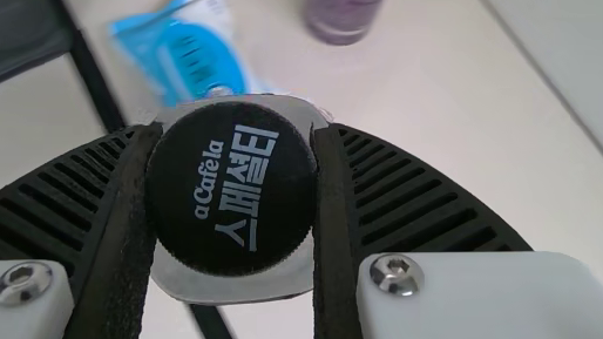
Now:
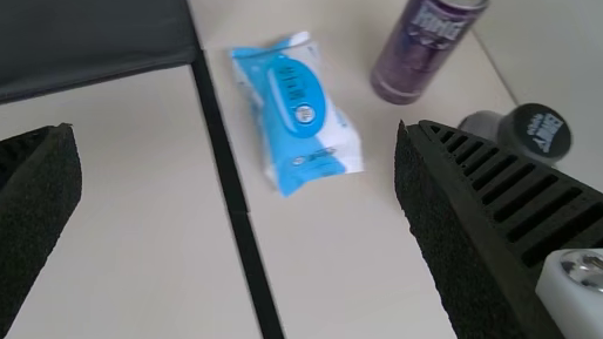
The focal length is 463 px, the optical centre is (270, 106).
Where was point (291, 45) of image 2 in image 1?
[188, 1]
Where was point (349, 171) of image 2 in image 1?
hidden
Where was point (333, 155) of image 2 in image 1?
hidden
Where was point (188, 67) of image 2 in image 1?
[66, 56]
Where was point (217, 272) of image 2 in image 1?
[156, 319]
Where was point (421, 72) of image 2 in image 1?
[363, 4]
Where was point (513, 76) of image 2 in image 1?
out of view
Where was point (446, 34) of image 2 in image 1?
out of view
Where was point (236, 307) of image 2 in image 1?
out of view
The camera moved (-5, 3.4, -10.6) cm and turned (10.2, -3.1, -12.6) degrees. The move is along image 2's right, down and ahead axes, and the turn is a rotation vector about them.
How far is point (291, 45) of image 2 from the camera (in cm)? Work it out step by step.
In image 1: (188, 1)
Lens distortion: small
Without the rotation = (188, 1) rotated by (-10.2, 3.1, 12.6) degrees = (230, 73)
Parallax in x = 230 − 291 = -61 px
Pixels from centre = 230 − 270 = -40 px
Depth = (focal length × move right − pixels from centre × move ahead) ÷ parallax = (463 × (-5) − (-40) × (-10.6)) ÷ (-61) = (-2315 − 424) ÷ (-61) = -2739 ÷ (-61) = 44.9 cm
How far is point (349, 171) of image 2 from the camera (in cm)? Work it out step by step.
In image 1: hidden, so can't triangulate
Estimated depth ≈ 41.9 cm
